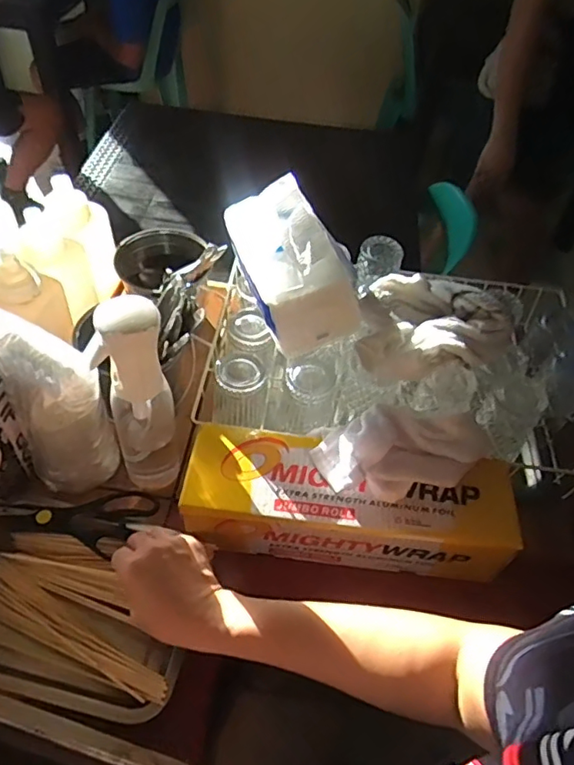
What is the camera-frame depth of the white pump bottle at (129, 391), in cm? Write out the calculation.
Opposite edges: (117, 296), (148, 490)
Physical size parallel to the image plane ≈ 21.4 cm
Apparent size = √((148 − 117)² + (490 − 296)²) = 196 px
Focal length ≈ 550 px
Distance from the camera = focal length × physical size ÷ apparent size = 550 × 21.4 ÷ 196 = 60.1 cm
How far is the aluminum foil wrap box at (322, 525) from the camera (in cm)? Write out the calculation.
Opposite edges: (183, 482), (520, 527)
Physical size parallel to the image plane ≈ 38.6 cm
Apparent size = √((520 − 183)² + (527 − 482)²) = 340 px
Distance from the camera = focal length × physical size ÷ apparent size = 550 × 38.6 ÷ 340 = 62.4 cm
